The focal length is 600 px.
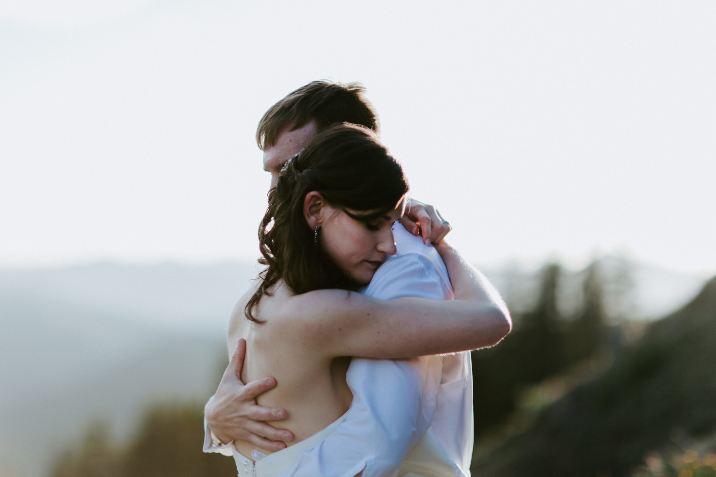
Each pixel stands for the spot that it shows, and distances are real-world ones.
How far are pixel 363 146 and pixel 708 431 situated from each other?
45.9ft

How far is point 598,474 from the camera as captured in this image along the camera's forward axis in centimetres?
1656

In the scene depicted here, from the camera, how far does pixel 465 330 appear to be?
7.36 ft

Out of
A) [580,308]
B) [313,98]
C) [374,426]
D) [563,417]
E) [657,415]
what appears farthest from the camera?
[580,308]

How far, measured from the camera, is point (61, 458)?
157 ft

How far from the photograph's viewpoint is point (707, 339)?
18.0m

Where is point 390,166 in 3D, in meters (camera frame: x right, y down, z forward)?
(0.13, -0.28, 2.32)

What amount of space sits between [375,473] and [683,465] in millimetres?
7575

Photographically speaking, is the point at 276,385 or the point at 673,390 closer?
the point at 276,385

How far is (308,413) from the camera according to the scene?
2373 millimetres

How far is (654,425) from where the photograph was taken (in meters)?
16.6

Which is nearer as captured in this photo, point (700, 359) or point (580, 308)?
point (700, 359)

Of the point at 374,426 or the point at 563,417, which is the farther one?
the point at 563,417

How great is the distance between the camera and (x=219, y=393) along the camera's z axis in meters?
2.71

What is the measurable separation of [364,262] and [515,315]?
154ft

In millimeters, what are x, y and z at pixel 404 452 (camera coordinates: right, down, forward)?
(163, 756, 2133)

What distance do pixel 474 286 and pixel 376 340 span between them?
574 mm

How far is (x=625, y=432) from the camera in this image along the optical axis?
17.6 m

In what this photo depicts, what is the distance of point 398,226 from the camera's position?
2891 millimetres

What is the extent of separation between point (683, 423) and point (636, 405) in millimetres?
3233

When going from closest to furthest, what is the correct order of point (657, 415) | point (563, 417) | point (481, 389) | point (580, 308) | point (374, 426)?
1. point (374, 426)
2. point (657, 415)
3. point (563, 417)
4. point (481, 389)
5. point (580, 308)

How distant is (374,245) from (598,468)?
17719 millimetres

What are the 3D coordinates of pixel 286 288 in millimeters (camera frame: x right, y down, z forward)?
(-288, 203, 2441)
